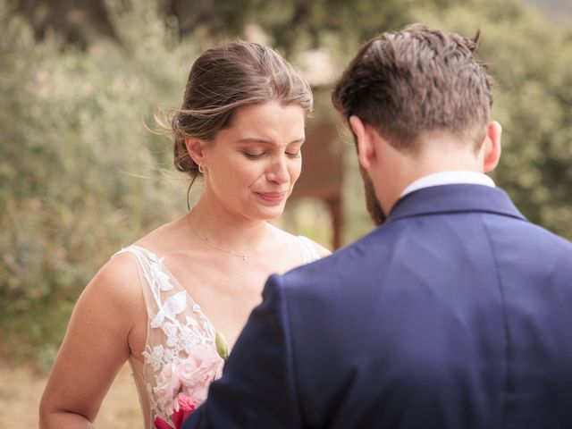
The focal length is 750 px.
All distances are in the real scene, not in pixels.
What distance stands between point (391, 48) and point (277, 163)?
0.98 m

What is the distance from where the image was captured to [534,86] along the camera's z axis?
1022 centimetres

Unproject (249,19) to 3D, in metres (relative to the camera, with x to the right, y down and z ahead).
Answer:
(-0.60, -3.24, 12.49)

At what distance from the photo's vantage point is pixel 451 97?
5.22 feet

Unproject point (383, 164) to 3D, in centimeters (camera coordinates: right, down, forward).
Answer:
(21, -11, 164)

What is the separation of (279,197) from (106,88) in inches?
190

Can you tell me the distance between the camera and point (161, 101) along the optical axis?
290 inches

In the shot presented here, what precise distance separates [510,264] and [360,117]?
459mm

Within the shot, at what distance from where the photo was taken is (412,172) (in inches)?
63.4

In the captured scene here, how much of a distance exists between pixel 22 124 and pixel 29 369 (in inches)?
85.2

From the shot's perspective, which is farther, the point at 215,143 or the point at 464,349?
the point at 215,143

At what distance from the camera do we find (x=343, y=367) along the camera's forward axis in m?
1.46

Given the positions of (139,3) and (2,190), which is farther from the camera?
(139,3)

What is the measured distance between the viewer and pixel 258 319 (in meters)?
1.56

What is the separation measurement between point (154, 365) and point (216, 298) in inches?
13.0

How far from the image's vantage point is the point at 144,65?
24.9ft

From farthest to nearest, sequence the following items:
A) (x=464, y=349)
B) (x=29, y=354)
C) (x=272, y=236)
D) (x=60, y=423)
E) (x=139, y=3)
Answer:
(x=139, y=3) > (x=29, y=354) > (x=272, y=236) > (x=60, y=423) > (x=464, y=349)

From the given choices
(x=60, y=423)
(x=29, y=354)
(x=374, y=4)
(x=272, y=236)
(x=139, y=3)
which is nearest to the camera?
(x=60, y=423)

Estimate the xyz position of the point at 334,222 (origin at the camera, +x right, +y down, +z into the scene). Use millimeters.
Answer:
(865, 151, 13352)

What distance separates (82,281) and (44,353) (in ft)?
2.31

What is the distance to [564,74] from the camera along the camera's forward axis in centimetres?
1030

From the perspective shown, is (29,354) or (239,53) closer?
(239,53)

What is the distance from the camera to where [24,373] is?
5.91 metres
